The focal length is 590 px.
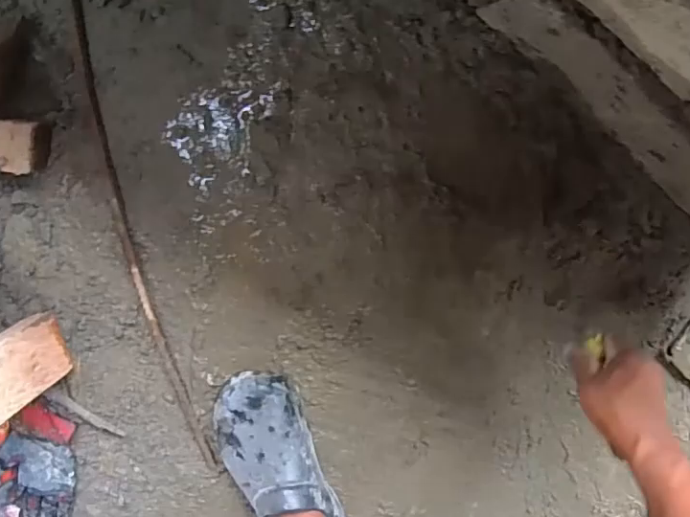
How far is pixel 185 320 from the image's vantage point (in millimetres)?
656

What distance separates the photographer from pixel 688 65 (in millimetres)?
268

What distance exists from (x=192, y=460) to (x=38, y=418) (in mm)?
218

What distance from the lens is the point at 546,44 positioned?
1.448 ft

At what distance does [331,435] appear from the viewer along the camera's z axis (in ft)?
2.29

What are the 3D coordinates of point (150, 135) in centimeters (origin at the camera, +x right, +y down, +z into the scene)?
(-20.9, -13.5, 60.1)

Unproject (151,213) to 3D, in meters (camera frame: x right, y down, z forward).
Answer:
(-0.212, -0.054, 0.625)

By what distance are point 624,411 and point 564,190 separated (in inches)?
10.17

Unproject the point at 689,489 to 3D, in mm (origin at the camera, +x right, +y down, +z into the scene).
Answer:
(252, 166, 356)

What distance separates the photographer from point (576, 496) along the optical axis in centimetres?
75.4

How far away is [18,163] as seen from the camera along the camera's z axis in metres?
0.56

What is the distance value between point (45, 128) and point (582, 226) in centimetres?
60.6

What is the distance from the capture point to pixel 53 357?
2.063 feet

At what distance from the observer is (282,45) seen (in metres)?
0.58

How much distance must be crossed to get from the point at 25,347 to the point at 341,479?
42.3 cm

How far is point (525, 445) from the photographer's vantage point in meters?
0.72
